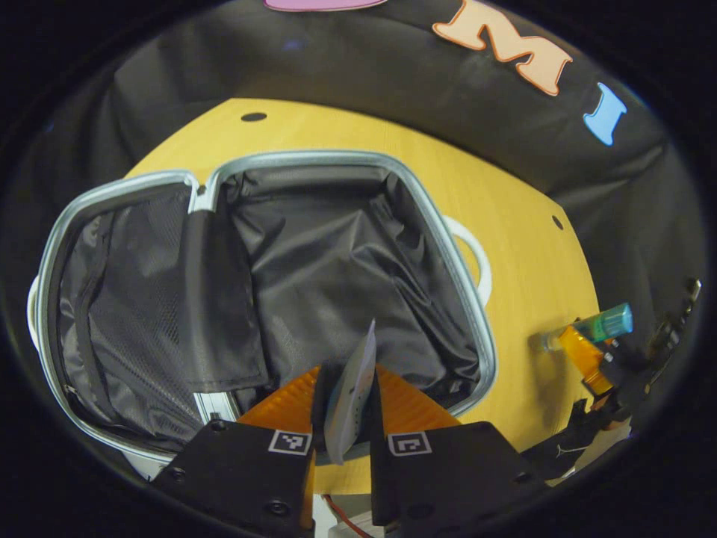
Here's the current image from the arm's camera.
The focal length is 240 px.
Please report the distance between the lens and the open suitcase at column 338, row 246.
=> 0.225 m
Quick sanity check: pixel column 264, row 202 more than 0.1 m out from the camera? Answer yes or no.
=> yes
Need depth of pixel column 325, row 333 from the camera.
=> 0.185 m
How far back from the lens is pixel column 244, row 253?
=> 0.198 m
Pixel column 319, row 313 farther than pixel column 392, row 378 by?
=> 0.079 m
